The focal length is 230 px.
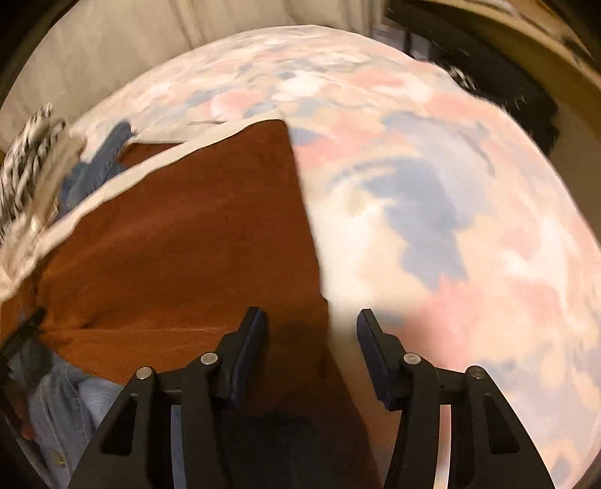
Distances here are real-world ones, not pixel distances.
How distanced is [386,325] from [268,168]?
0.168 m

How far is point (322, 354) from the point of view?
0.425ft

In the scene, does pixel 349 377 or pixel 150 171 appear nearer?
pixel 349 377

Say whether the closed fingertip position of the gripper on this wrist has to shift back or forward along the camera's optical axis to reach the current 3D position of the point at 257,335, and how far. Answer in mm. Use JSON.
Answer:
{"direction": "back", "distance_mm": 30}

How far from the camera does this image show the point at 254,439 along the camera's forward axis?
95mm

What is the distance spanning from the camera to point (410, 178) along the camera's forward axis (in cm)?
20.2

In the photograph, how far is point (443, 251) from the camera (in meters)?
0.163

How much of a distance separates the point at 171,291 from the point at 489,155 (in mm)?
396

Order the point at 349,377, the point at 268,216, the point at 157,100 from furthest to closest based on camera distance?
the point at 157,100
the point at 268,216
the point at 349,377

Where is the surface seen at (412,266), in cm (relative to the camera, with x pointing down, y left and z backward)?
(0.9, -8.1, -15.8)

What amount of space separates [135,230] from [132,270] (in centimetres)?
4.0

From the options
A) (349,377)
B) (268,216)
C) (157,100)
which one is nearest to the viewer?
(349,377)

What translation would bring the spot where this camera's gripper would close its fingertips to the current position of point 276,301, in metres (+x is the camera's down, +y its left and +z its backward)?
(-0.007, 0.018, -0.015)

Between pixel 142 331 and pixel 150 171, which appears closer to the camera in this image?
pixel 142 331

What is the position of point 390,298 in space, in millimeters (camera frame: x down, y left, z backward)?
(30, -59, -148)

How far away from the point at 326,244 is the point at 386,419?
0.422 ft

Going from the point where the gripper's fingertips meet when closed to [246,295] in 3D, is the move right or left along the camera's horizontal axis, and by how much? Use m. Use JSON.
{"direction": "left", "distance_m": 0.038}

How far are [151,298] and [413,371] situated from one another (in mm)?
168

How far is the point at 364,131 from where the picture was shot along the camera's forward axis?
0.242 m

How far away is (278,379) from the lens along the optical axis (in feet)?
0.390

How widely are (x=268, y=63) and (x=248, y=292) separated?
1.854ft

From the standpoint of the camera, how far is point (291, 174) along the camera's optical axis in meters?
0.202

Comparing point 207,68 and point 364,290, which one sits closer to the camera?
point 364,290

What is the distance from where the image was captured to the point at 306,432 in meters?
0.101

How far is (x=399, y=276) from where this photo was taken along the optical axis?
6.12 inches

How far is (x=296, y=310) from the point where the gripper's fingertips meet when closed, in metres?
0.014

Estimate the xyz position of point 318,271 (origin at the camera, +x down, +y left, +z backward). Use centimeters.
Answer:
(1.2, -1.0, -15.7)
